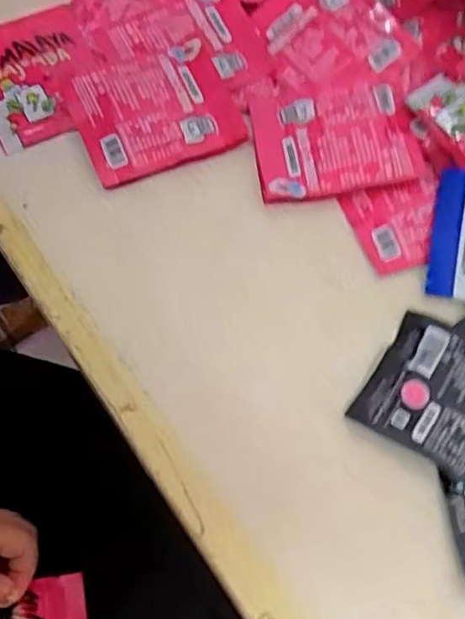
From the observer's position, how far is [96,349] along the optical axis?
1.244ft

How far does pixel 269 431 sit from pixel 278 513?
4.9 centimetres

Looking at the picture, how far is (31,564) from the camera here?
39.5cm

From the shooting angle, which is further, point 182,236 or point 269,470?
point 182,236

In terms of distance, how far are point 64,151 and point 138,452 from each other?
0.723ft

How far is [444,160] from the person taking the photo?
1.426 ft

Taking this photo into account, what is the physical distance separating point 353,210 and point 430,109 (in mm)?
89

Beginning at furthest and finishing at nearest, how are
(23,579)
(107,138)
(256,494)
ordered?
(107,138) > (23,579) > (256,494)

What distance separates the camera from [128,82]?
456mm

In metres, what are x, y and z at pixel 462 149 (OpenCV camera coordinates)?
(0.155, -0.107, 0.439)

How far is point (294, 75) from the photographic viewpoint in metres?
0.478

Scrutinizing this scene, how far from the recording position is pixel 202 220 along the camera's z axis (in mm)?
429

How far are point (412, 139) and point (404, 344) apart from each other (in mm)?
151

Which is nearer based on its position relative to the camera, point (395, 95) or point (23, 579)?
point (23, 579)

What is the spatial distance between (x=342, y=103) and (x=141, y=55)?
0.493 ft

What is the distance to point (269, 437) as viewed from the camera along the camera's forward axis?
14.43 inches

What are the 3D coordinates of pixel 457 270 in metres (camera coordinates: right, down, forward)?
(0.146, -0.024, 0.414)

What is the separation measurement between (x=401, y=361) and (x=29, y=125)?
0.300 metres

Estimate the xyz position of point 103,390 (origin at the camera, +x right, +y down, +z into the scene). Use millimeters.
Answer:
(-77, 49, 368)

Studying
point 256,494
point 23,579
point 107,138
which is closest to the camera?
point 256,494

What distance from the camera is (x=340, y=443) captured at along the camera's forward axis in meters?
0.367

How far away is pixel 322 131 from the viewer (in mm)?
451

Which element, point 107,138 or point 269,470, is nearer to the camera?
point 269,470
